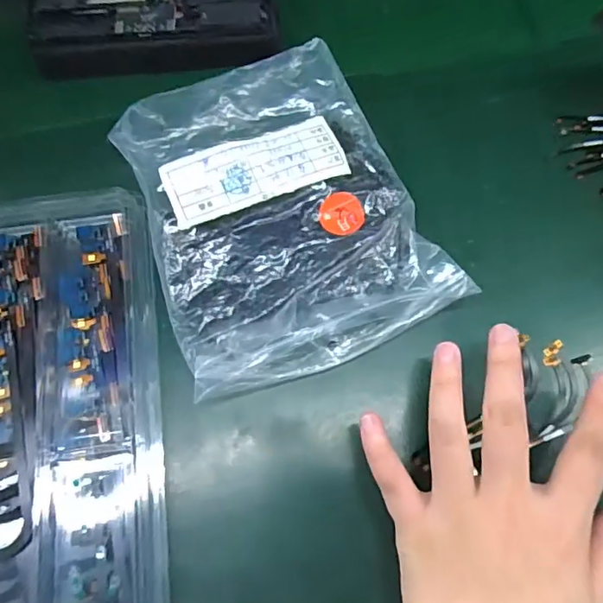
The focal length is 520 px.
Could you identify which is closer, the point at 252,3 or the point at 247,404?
the point at 247,404

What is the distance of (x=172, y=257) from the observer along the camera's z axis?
268 millimetres

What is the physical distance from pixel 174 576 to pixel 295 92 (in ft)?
0.844

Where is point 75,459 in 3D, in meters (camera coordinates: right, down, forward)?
(-0.105, 0.073, 0.242)

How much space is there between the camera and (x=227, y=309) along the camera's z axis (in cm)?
26.5

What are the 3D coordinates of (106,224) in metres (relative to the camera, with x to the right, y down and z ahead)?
(-0.106, -0.042, 0.283)

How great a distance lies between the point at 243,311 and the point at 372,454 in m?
0.096

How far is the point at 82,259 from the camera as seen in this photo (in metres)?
0.277

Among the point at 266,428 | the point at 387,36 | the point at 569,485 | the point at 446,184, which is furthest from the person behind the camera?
the point at 387,36

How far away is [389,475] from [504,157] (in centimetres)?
19.6

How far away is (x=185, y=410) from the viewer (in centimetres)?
25.9

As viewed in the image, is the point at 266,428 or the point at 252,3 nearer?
the point at 266,428

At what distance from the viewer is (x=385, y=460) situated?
22.1 centimetres

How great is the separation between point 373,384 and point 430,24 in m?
0.249

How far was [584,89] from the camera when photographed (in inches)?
12.32

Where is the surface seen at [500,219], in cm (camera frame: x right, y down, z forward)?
(11.2, -4.6, 29.2)

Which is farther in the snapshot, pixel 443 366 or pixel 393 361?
pixel 393 361

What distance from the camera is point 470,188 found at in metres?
0.297

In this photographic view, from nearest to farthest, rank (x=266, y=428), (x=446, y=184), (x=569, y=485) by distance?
1. (x=569, y=485)
2. (x=266, y=428)
3. (x=446, y=184)

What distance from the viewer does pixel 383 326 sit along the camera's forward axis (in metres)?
0.261

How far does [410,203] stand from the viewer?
0.947 feet

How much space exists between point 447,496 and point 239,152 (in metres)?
0.196

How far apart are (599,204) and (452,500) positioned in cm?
18.9
